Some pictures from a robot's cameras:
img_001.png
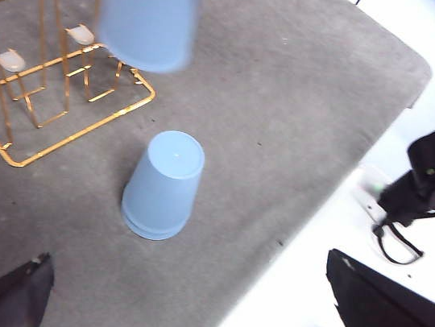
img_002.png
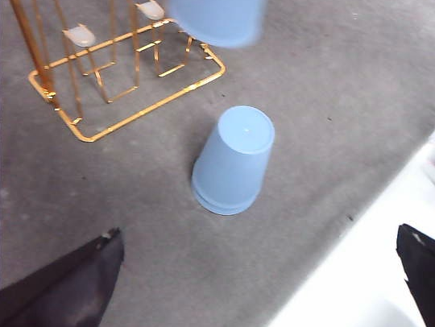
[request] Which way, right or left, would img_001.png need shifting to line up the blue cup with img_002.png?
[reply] right
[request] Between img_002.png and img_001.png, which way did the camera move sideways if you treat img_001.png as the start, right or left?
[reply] left
